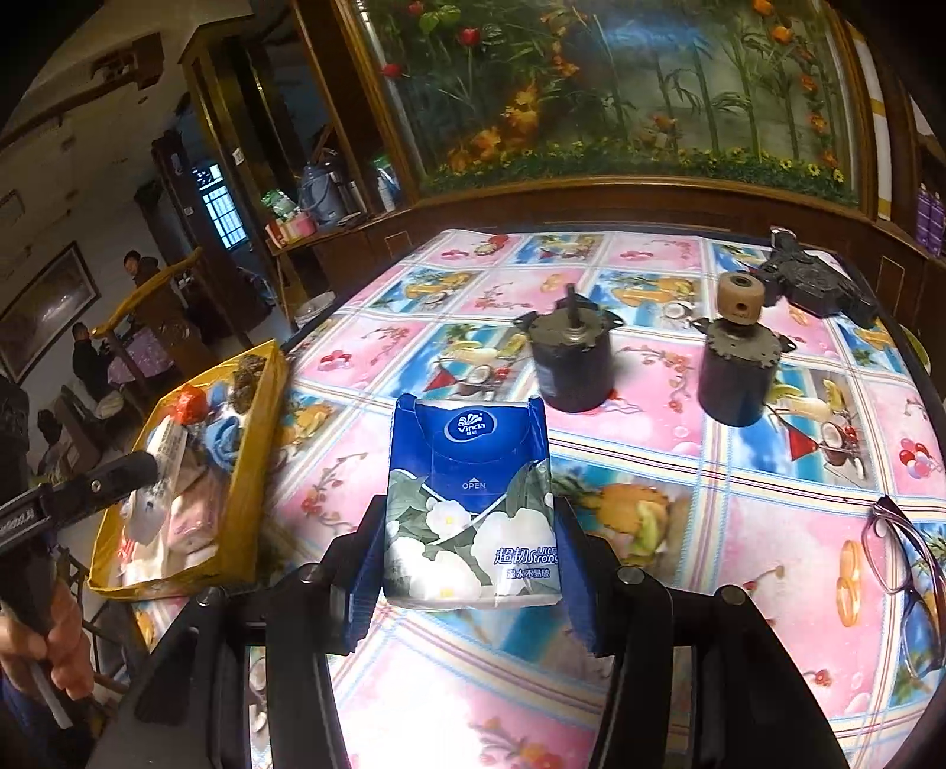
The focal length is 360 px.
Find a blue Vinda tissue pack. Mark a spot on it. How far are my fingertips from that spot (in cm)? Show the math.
Where the fingertips would meet: pixel (469, 508), depth ≈ 12.9 cm
Blue Vinda tissue pack: pixel (467, 538), depth ≈ 10.3 cm
Ahead = object depth − fingertip depth = 10.3 − 12.9 = -2.6 cm
Right of the fingertips ≈ -0.1 cm
Down from the fingertips ≈ 0.2 cm
Total distance = √(ahead² + right² + down²) = √((-2.6)² + (-0.1)² + 0.2²) = 2.6 cm
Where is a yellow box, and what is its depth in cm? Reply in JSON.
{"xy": [235, 562], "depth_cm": 20.2}
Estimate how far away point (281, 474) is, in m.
0.297
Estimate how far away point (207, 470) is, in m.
0.276
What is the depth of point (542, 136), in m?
1.011
